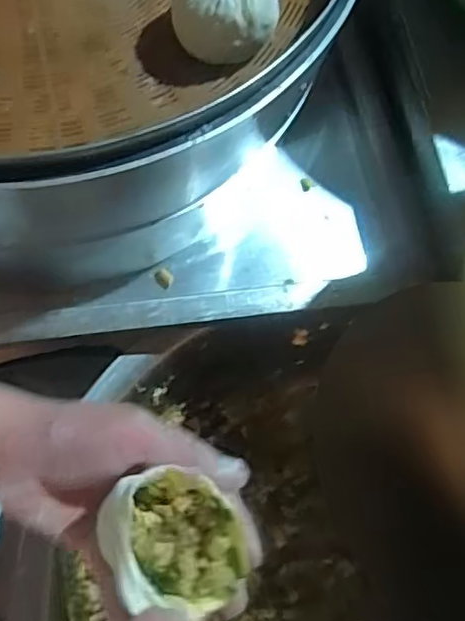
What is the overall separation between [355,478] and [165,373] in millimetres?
222

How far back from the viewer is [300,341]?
61.6cm

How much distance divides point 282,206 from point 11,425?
323 mm

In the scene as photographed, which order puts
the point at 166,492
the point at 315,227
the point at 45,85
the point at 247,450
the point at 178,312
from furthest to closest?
the point at 247,450 > the point at 315,227 > the point at 178,312 > the point at 45,85 > the point at 166,492

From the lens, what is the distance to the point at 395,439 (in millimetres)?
648

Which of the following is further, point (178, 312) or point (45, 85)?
point (178, 312)

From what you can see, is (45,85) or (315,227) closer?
(45,85)

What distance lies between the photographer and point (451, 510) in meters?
0.636

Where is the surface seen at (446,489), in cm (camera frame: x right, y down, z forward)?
(18.5, 15.7, 63.9)

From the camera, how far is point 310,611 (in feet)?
2.010

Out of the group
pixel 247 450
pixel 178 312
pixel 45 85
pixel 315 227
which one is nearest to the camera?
pixel 45 85

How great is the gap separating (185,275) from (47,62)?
0.211 m

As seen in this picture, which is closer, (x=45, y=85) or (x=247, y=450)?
(x=45, y=85)

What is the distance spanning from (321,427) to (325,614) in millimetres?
159

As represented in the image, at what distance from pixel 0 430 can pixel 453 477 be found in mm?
447

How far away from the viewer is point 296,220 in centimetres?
57.0

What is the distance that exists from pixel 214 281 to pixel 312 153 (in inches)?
6.55

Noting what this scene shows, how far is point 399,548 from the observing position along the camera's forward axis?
0.633 metres

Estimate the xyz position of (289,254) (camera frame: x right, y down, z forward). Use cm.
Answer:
(4.5, -5.0, 55.8)

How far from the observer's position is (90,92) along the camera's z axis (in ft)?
1.291

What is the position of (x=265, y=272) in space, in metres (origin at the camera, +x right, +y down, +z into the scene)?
(0.024, -0.034, 0.552)

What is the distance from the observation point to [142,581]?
31.7 cm

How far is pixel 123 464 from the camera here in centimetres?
33.0
